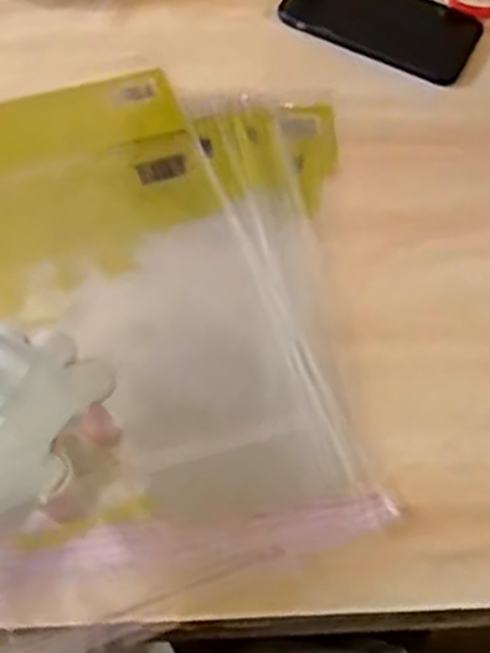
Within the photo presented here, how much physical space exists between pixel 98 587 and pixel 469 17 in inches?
20.26

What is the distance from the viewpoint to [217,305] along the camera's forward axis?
0.60 metres

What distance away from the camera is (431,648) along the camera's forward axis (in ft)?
3.64

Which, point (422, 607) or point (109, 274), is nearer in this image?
point (422, 607)

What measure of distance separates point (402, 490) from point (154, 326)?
0.18 m

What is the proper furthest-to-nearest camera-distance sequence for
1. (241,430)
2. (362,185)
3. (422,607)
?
(362,185)
(241,430)
(422,607)

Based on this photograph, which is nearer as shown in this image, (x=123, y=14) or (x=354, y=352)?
(x=354, y=352)

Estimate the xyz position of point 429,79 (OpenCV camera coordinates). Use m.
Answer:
(0.141, -0.188, 0.706)

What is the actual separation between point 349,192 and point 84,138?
0.630ft

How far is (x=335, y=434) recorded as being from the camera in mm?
553

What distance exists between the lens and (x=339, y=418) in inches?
21.99

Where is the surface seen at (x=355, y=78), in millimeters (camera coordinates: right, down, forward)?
(83, -186, 694)

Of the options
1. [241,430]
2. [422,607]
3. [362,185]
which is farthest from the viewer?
[362,185]

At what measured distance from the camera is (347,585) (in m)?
0.50

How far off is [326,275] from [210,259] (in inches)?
3.07

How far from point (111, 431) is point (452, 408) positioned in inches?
8.19

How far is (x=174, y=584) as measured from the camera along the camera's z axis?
499 mm

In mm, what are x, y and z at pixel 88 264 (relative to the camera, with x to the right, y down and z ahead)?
(-104, -41, 607)

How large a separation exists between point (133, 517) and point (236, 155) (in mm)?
267

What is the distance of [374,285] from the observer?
1.986 feet

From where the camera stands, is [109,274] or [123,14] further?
[123,14]

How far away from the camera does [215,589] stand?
499 mm

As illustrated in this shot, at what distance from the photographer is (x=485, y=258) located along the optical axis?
0.62m
